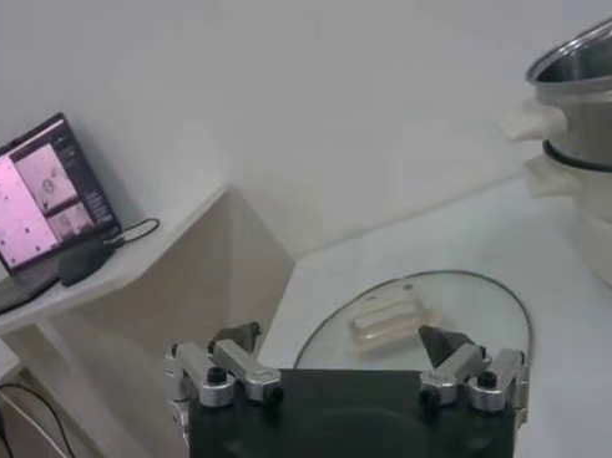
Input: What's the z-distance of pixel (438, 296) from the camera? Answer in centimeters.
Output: 52.3cm
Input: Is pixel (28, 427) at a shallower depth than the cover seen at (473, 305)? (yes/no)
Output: no
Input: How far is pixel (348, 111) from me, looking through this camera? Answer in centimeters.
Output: 72.8cm
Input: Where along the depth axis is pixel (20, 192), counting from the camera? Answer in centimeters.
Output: 92.3cm
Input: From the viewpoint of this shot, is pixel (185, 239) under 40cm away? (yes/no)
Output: no
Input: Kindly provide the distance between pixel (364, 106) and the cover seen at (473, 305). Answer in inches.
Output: 15.7in
